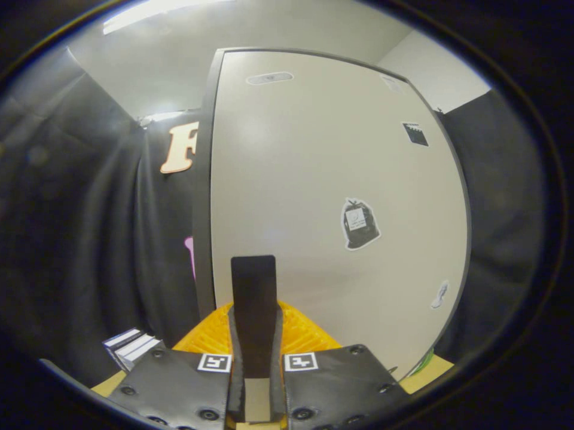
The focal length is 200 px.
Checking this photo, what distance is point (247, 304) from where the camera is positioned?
11.2 cm

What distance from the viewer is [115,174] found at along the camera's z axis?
0.514 metres

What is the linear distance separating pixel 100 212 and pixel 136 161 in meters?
0.322

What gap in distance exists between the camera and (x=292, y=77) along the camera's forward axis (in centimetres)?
18.3

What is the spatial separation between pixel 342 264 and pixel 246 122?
0.562 ft

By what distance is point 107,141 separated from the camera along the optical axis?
0.460 m

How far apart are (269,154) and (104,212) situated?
2.215ft

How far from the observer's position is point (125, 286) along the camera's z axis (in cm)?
45.2

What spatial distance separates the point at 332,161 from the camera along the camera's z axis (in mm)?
169

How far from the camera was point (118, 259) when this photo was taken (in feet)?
1.525

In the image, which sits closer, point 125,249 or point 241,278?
point 241,278

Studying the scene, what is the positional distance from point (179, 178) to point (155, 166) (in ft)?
0.542

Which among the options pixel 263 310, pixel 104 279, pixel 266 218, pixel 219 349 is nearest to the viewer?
pixel 219 349

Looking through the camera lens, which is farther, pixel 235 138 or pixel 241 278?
pixel 235 138

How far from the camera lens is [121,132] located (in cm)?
53.2

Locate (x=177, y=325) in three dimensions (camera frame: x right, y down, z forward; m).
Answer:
(-0.372, 0.452, 0.504)

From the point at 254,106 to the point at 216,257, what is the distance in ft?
0.561

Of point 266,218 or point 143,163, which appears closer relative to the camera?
point 266,218

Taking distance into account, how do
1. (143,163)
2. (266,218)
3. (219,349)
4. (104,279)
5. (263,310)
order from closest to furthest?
(219,349) < (263,310) < (266,218) < (104,279) < (143,163)

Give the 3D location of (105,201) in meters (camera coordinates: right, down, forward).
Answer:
(-0.625, -0.065, 0.464)

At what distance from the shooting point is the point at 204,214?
5.88 inches

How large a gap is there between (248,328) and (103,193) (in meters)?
0.726

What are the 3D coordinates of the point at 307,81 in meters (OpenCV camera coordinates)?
(0.033, -0.186, 0.184)
